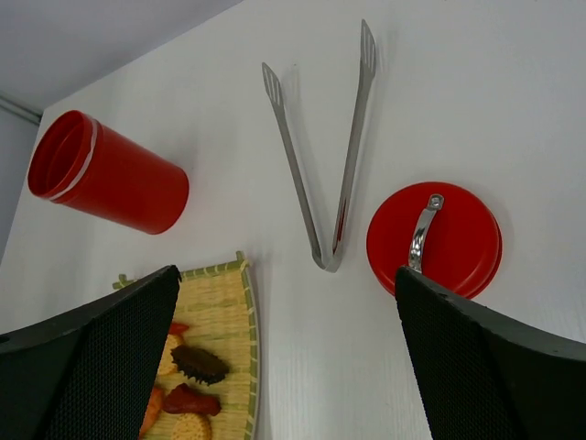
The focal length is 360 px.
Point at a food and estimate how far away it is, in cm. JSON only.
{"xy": [198, 364], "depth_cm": 36.2}
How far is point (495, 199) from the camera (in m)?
0.296
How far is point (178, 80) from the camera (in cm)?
58.9
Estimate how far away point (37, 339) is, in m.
0.074
